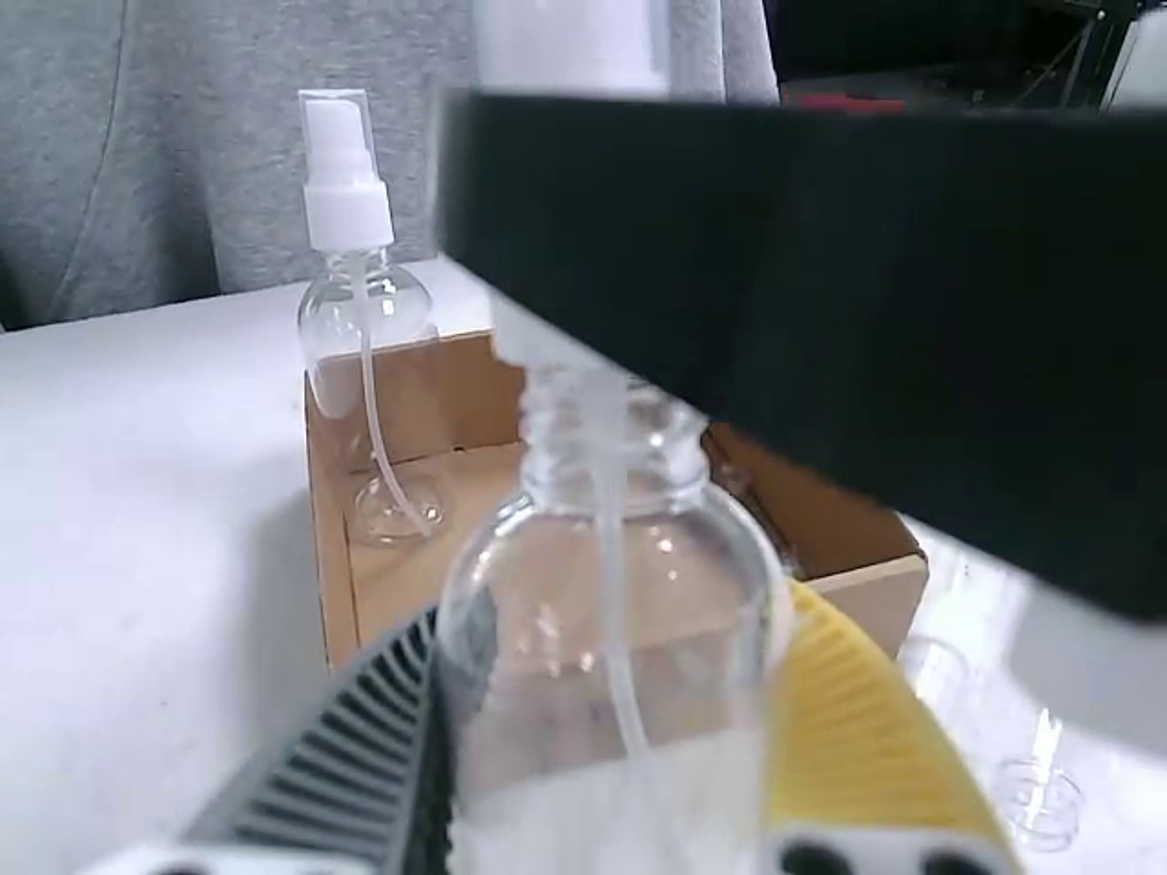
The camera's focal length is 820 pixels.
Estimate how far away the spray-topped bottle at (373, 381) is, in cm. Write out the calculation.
Physical span ≈ 15.2 cm
Edges: (337, 90), (393, 542)
Span in the image = √((393 - 337)² + (542 - 90)²) = 455 px
Depth = focal length · physical span / span in the image = 820 · 15.2 / 455 = 27.4 cm
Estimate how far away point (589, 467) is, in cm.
9.1
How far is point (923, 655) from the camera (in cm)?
25.9
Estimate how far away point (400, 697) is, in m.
0.094
